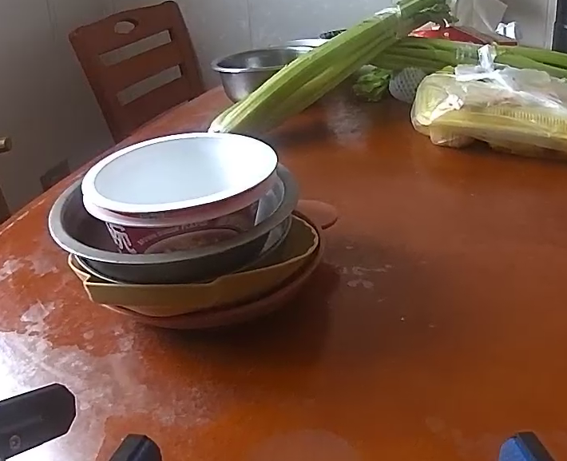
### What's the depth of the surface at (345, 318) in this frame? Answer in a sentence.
In camera coordinates, the surface at (345, 318) has a depth of 275 mm.

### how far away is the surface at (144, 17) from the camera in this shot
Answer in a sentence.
The distance from the camera to the surface at (144, 17) is 1246 mm.

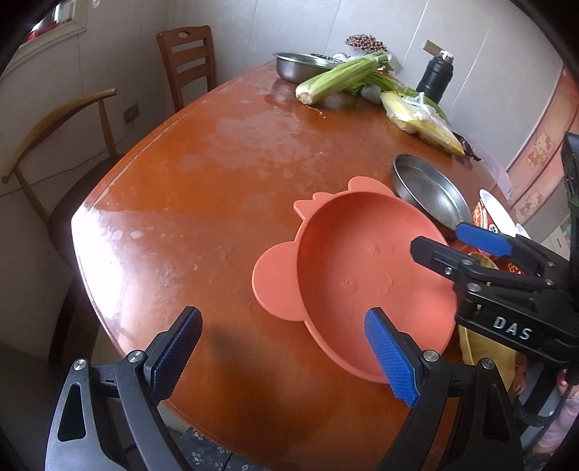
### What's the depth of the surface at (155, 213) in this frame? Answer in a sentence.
In camera coordinates, the surface at (155, 213) has a depth of 158 mm.

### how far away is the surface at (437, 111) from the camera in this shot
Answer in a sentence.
The distance from the camera to the surface at (437, 111) is 498 mm.

